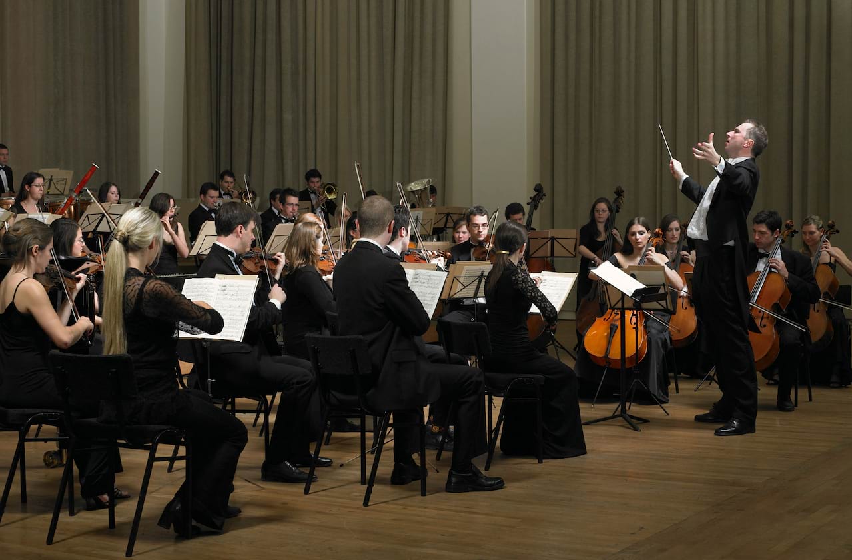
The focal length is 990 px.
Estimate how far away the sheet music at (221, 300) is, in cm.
371.5
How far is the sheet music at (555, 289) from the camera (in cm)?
494.5
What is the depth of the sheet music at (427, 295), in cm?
437.1
